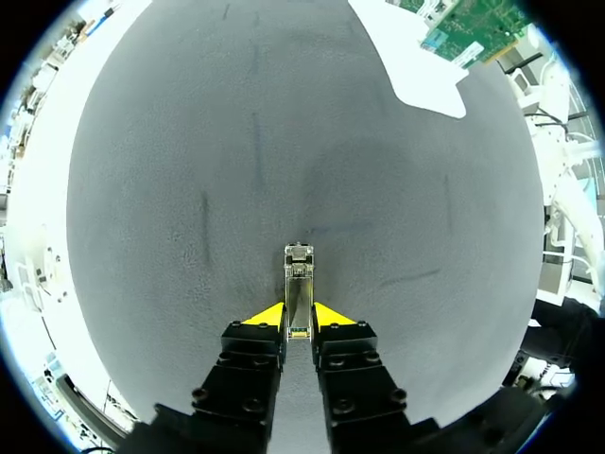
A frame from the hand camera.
(1) What's the 3D distance the optical module at <299, 285> to the spot at pixel <389, 282>? No need to be exact.
Solution: 60 millimeters.
(2) distance camera the spot at pixel <439, 223>
No need to be exact.
Solution: 122 millimeters.
(3) Distance of the spot at pixel <389, 282> from the lens? No need to be exact.
Solution: 120 millimeters.
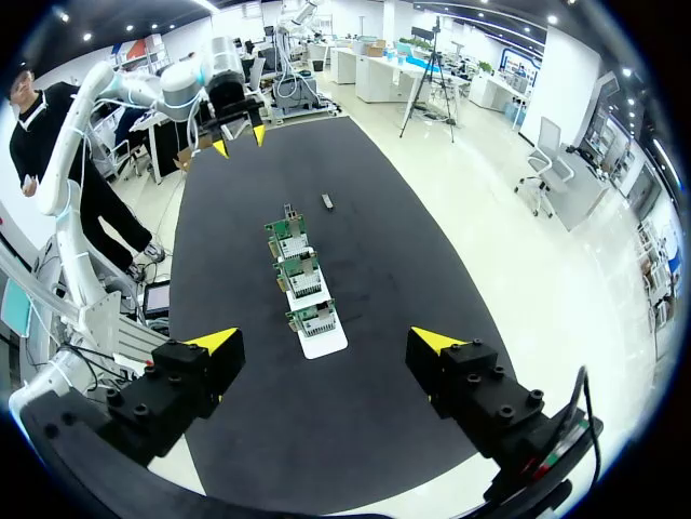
(4) What's the 3D distance the spot at pixel <321, 202> to the boards at <302, 285>? No need to be exact.
Solution: 269 millimeters.
(5) distance camera the boards at <302, 285>
No need to be exact.
Solution: 381 millimeters.
(6) Distance of the spot at pixel <469, 263> from the lens? No need to be exact.
Solution: 1325 millimeters.
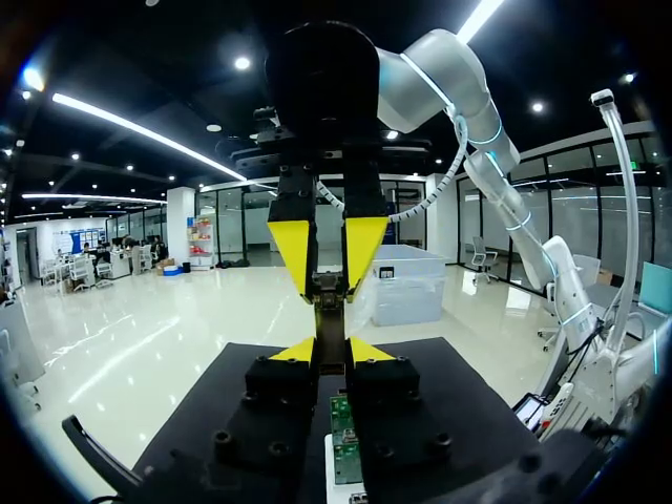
(7) What's the 3D distance the optical module at <331, 318> to the spot at pixel <402, 180>? No need to be exact.
Solution: 6013 millimeters.
(8) distance camera the optical module at <331, 318>
No need to be exact.
Solution: 103 millimeters.
(9) Distance of the spot at pixel <496, 352> from the lens? No need to be exact.
Solution: 1505 millimeters.
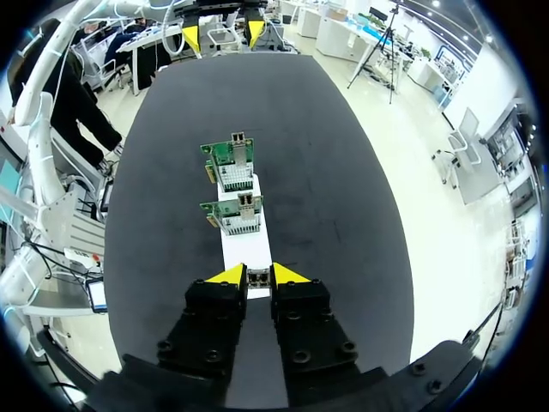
(10) What's the 3D distance the module at <258, 276> to the spot at pixel <134, 81>? No need to be exact.
Solution: 2636 millimeters.
(11) distance camera the module at <258, 276>
No need to be exact.
Solution: 128 millimeters.
(12) Distance of the spot at pixel <384, 128> from the lens? No need to be exact.
Solution: 1527 millimeters.
